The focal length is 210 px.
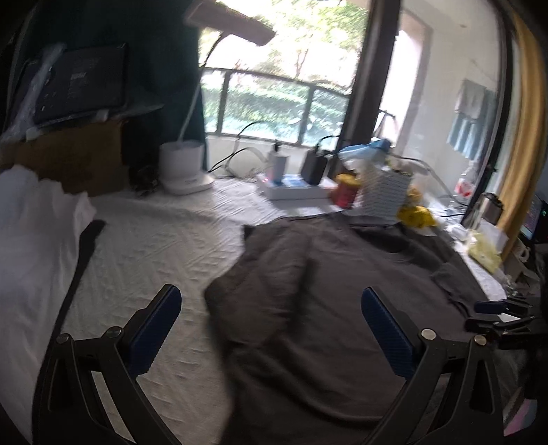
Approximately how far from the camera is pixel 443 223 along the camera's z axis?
42.3 cm

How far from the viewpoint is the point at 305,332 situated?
0.19 meters

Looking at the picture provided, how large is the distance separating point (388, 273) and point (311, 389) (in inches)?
8.51

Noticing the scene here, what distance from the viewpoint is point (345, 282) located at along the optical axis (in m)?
0.26

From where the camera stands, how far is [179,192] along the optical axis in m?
0.35

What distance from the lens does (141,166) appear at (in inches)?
13.92

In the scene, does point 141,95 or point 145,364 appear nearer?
point 145,364

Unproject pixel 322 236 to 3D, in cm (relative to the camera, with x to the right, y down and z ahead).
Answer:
(7.7, 2.3, 33.3)

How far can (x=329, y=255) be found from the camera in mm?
297

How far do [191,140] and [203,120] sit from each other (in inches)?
1.93

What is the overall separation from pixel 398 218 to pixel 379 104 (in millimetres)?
301

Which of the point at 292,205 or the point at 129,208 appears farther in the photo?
the point at 292,205

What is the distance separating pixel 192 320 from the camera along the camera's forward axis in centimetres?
17.4

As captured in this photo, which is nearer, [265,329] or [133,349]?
[133,349]

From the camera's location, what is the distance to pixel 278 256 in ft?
0.80

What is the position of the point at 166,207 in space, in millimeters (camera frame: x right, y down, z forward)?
(-163, -24, 296)

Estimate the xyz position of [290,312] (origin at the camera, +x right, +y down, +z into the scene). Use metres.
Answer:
(0.015, 0.082, 0.182)

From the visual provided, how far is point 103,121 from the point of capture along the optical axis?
0.22 metres

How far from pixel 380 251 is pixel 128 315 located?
1.193 feet

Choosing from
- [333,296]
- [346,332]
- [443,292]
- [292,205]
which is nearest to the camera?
[346,332]

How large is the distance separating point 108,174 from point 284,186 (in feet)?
1.09

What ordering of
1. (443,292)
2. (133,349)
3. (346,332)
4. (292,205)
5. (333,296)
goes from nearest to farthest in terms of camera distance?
1. (133,349)
2. (346,332)
3. (333,296)
4. (443,292)
5. (292,205)

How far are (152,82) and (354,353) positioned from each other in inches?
19.26
